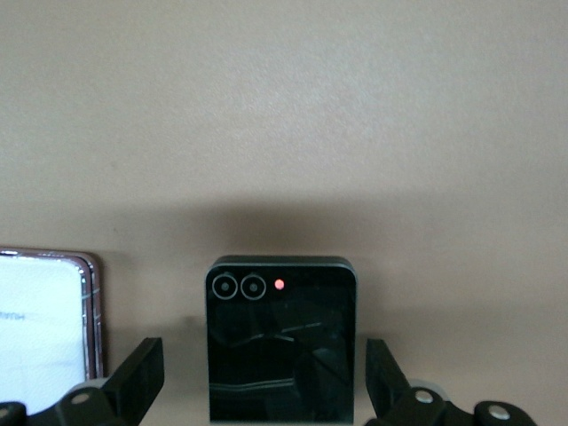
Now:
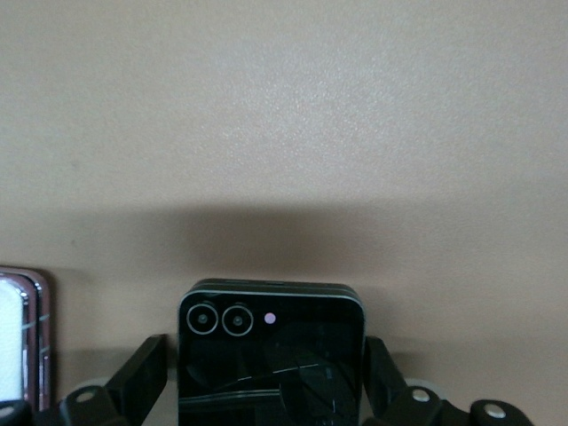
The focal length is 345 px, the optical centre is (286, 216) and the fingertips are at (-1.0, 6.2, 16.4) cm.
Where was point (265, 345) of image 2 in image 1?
[276, 307]
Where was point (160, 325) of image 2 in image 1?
[189, 295]
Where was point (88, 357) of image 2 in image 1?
[131, 323]
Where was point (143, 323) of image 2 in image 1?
[175, 294]
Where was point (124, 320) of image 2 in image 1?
[159, 292]
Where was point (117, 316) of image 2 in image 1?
[154, 289]
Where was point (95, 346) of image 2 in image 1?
[136, 314]
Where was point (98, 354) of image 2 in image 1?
[140, 321]
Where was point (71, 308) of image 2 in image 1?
[116, 283]
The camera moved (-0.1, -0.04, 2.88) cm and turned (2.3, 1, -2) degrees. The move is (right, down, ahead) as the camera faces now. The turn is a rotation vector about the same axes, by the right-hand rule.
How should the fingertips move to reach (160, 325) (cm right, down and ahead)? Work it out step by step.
Match in image 1: (189, 295)
Lens distortion: small
Without the rotation = (189, 295) rotated by (-2.3, -1, 2) degrees = (178, 307)
Parallax in x = 178 - 160 = 18 px
Pixels from centre = 178 - 286 = -108 px
Depth = (focal length × move right - pixels from centre × move ahead) / parallax = (345 × (-0.1) - (-108) × 2.88) / 18 = (-34.5 - (-311.04)) / 18 = 276.54 / 18 = 15.4 cm
Right of the camera = (x - centre x) × depth / focal length = (160 - 286) × 15.4 / 345 = -5.6 cm
Down from the camera = (y - centre y) × depth / focal length = (325 - 216) × 15.4 / 345 = 4.9 cm
From the fingertips = (right, down, depth) - fingertips = (-5.6, 4.9, 15.4) - (-1.0, 6.2, 16.4) = (-4.6, -1.3, -1.0) cm
Would closing now pinch that exact spot? maybe
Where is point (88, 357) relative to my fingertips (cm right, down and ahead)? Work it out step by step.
Match in image 1: (131, 323)
Lens distortion: small
Without the rotation = (131, 323) rotated by (-2.3, -1, 2) degrees = (118, 334)
Parallax in x = 118 - 88 = 30 px
Pixels from centre = 118 - 286 = -168 px
Depth = (focal length × move right - pixels from centre × move ahead) / parallax = (345 × (-0.1) - (-168) × 2.88) / 30 = (-34.5 - (-483.84)) / 30 = 449.34 / 30 = 15.0 cm
Right of the camera = (x - centre x) × depth / focal length = (88 - 286) × 15.0 / 345 = -8.6 cm
Down from the camera = (y - centre y) × depth / focal length = (357 - 216) × 15.0 / 345 = 6.1 cm
From the fingertips = (right, down, depth) - fingertips = (-8.6, 6.1, 15.0) - (-1.0, 6.2, 16.4) = (-7.6, -0.1, -1.4) cm
Would closing now pinch that exact spot? no
